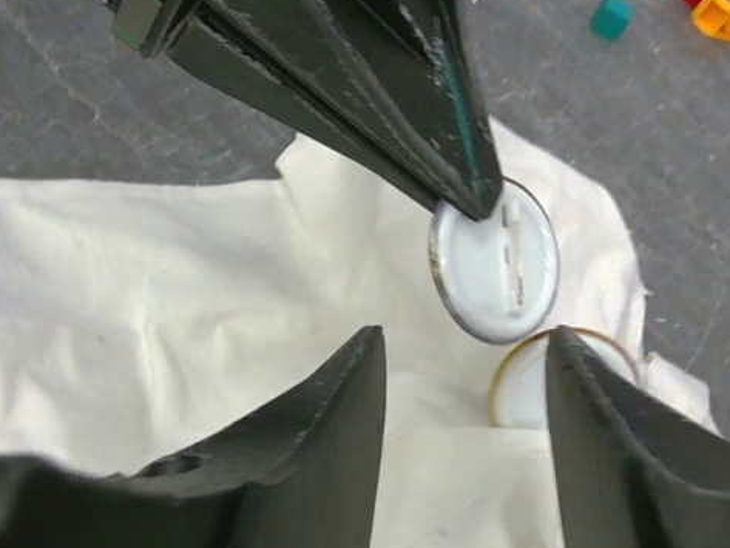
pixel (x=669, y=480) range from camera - 6.0 centimeters
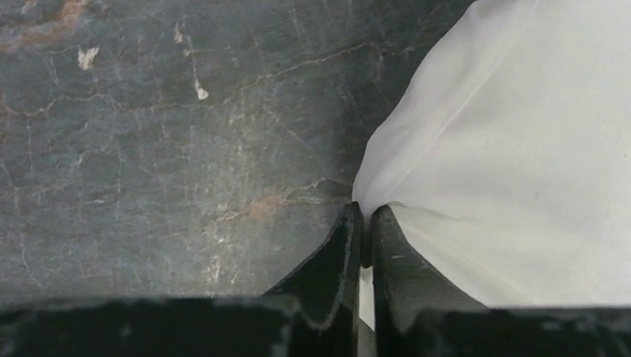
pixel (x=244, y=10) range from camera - 19.7 centimeters
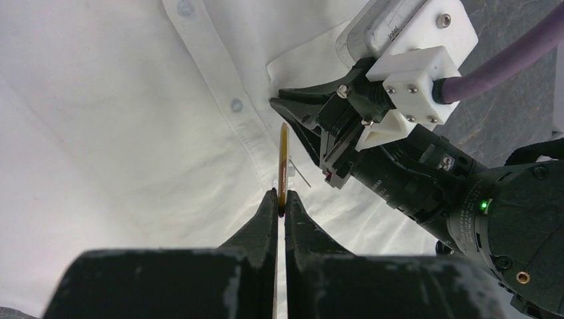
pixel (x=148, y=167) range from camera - 23.1 centimeters
